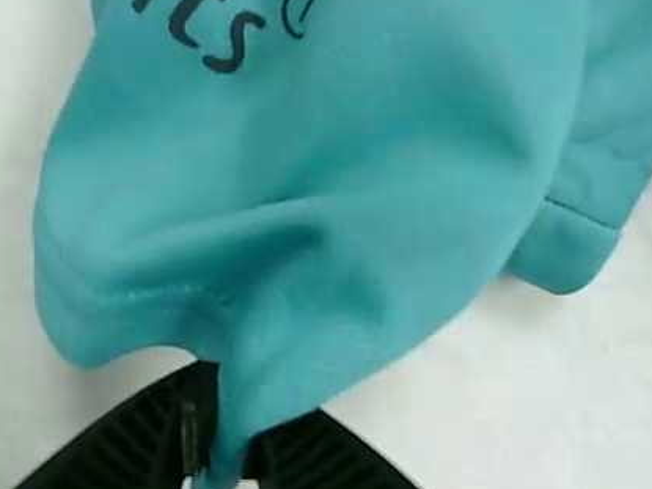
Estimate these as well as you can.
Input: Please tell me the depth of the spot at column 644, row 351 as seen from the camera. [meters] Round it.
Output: 0.17
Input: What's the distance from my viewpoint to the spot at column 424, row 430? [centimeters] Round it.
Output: 18
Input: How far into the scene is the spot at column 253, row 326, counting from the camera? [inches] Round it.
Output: 5
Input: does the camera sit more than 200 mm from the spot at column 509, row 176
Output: no
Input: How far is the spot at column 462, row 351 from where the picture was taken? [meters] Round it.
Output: 0.18
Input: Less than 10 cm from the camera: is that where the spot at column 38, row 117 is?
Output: no
